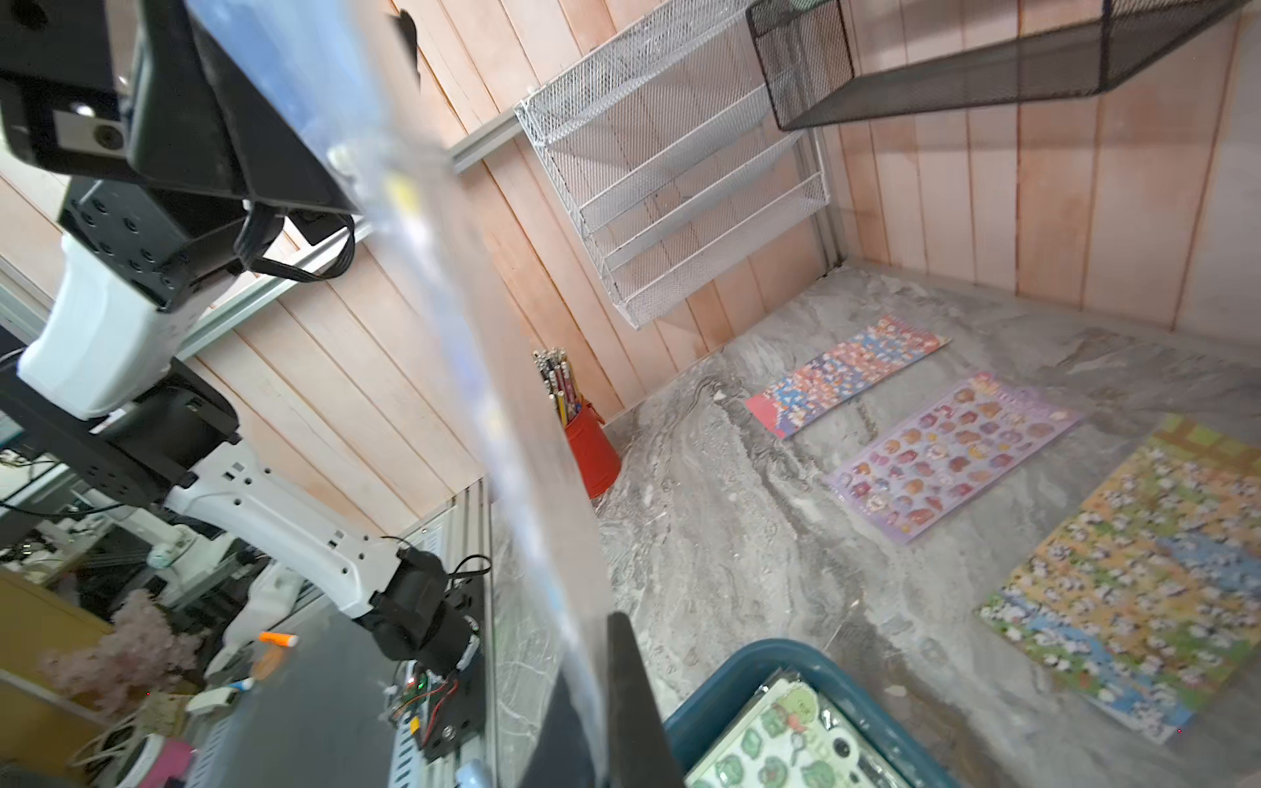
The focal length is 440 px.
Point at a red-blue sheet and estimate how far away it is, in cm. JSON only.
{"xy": [846, 376], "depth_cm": 55.2}
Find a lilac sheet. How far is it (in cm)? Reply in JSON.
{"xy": [955, 450], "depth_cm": 41.5}
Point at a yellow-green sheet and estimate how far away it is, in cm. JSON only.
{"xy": [1126, 593], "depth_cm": 29.0}
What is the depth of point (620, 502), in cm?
59.5
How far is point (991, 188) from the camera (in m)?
0.51
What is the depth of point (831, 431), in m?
0.50
